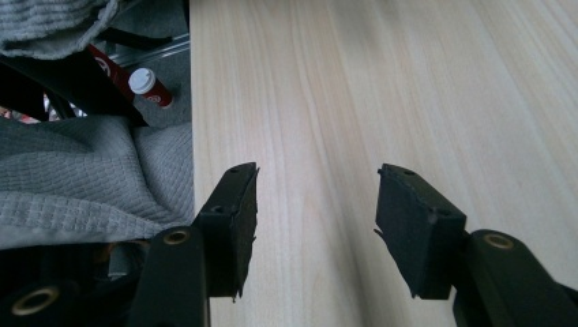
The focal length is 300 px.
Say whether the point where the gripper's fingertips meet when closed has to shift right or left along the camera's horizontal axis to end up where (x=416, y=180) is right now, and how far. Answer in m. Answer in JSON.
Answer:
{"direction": "right", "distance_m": 0.029}

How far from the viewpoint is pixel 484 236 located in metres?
0.07

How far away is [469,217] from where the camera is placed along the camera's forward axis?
0.14m

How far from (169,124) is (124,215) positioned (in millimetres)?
860

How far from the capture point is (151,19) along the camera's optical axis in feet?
4.07

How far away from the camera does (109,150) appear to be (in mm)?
312

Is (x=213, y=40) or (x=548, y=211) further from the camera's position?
(x=213, y=40)

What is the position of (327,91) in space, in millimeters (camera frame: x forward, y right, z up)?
(183, 24, 44)

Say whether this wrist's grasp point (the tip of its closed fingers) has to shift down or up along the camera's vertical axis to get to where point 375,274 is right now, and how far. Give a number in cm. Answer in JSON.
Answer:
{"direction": "down", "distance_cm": 4.7}

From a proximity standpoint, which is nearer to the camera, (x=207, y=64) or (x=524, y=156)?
(x=524, y=156)

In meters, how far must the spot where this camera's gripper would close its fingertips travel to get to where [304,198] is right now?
0.05

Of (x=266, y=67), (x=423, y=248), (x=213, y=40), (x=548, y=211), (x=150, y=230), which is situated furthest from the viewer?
(x=150, y=230)

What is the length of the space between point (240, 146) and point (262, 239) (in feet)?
0.20

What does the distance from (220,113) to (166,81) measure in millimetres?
1041

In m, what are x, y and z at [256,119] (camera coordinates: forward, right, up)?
(0.191, -0.020, 0.028)

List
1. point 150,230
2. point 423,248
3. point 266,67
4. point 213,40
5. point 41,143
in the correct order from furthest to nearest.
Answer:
point 41,143 > point 150,230 > point 213,40 > point 266,67 > point 423,248

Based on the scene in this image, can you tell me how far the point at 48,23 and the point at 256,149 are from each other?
19.7cm

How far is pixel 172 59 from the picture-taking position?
1144 millimetres

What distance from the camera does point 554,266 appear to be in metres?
0.12

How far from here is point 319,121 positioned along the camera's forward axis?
0.18 metres

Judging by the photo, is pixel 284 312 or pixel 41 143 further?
pixel 41 143

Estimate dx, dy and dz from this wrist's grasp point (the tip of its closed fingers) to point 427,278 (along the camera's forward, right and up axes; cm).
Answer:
(-4.0, 2.5, -2.2)

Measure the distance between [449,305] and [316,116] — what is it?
11.6cm

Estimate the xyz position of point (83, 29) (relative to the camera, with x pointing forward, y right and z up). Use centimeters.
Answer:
(23.7, -16.5, 10.8)

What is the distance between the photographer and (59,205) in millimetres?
230

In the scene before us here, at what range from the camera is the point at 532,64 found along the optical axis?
154 mm
